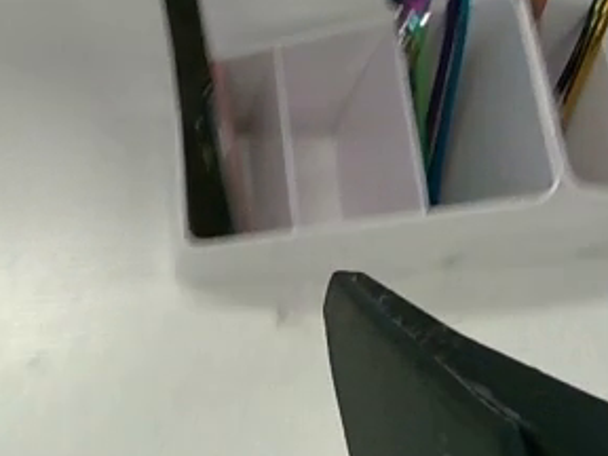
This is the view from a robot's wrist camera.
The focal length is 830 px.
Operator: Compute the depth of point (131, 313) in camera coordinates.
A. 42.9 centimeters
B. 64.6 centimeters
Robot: A
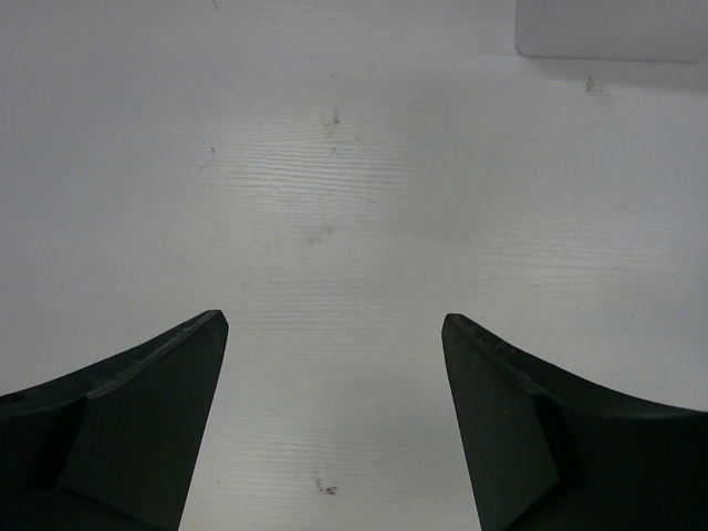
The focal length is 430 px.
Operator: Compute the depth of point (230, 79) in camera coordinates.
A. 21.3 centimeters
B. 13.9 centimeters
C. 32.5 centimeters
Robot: C
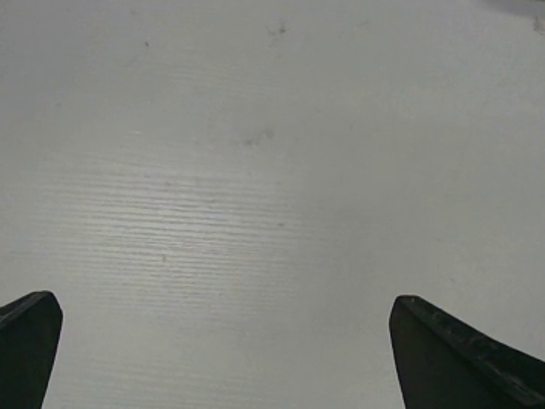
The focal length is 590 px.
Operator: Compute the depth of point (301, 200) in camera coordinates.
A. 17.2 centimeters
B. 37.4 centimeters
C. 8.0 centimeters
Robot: B
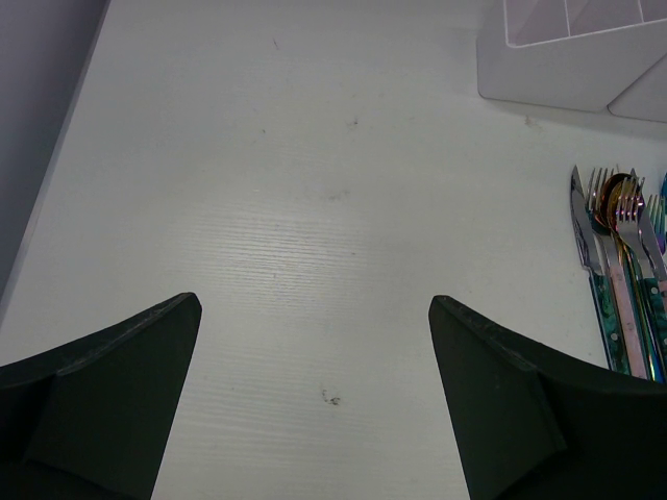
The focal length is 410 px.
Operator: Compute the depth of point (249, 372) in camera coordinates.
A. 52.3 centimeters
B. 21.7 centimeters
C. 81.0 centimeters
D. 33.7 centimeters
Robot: D
